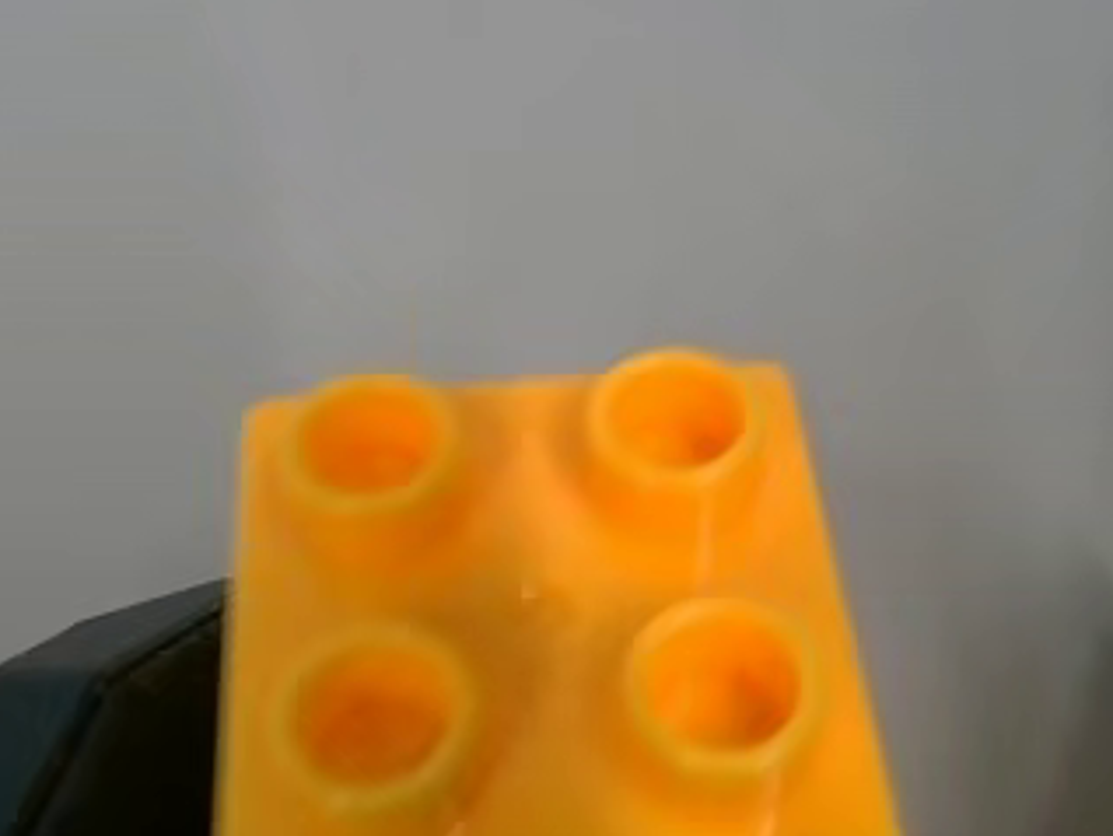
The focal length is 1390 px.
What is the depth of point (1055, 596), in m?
0.114
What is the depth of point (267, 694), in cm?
7.3
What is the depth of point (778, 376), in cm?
8.4
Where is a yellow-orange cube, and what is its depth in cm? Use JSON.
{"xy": [558, 830], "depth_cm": 7.0}
